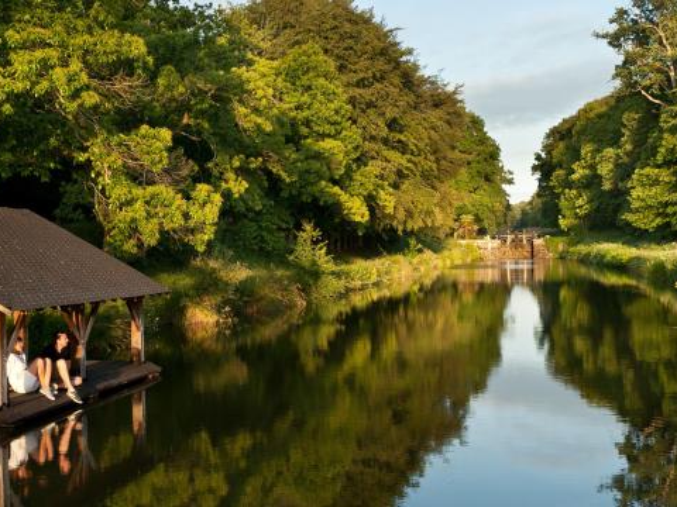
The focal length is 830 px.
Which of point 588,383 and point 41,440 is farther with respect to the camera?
point 588,383

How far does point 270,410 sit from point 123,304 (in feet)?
38.3

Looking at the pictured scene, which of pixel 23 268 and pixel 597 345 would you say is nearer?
pixel 23 268

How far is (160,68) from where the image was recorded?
29021 millimetres

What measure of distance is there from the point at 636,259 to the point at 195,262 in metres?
41.2

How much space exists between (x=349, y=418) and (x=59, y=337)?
19.6 ft

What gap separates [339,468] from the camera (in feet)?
41.3

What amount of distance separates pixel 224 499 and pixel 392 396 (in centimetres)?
789

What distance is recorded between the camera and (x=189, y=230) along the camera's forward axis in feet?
96.4

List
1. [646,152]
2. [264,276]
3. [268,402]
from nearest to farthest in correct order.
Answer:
[268,402] < [264,276] < [646,152]

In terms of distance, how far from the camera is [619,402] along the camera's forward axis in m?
17.7

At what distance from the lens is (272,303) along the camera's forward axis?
122 feet

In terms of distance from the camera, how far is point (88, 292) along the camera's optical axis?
16744mm

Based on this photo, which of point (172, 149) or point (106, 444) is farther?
point (172, 149)

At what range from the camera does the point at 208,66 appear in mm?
30623

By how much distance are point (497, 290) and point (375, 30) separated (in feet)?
67.8

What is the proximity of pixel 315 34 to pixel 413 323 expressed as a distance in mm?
28342

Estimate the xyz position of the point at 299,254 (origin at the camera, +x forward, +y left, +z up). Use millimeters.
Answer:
(43860, 2046, -37)

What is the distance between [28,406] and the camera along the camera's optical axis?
15026mm

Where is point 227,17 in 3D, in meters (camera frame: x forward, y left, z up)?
(36.41, 4.85, 10.35)

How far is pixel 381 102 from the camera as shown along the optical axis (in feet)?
189

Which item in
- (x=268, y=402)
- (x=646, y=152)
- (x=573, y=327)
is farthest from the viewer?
(x=646, y=152)

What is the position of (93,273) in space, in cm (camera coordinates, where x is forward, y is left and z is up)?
(1819, 539, -45)
